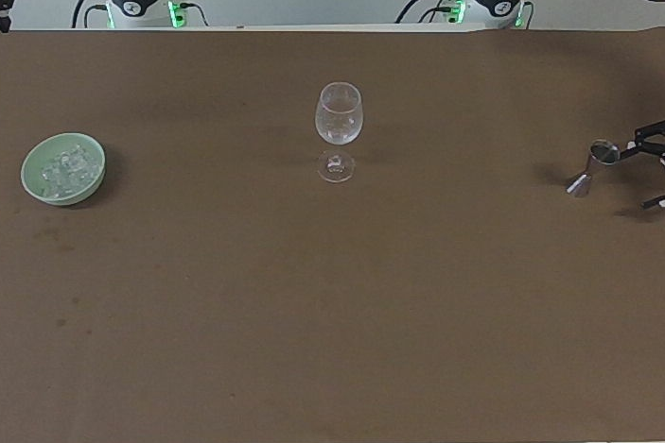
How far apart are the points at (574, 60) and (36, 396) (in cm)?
113.4
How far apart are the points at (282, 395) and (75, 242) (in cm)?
41.8
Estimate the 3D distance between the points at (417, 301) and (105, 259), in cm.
50.2
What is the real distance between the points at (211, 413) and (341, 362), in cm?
19.6
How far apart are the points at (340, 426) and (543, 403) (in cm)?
28.9
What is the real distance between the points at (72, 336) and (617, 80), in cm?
110.0
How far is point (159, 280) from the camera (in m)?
0.918
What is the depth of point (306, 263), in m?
0.940
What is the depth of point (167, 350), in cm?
85.3
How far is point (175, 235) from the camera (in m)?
0.962
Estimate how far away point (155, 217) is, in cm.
98.0
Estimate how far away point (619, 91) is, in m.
1.164
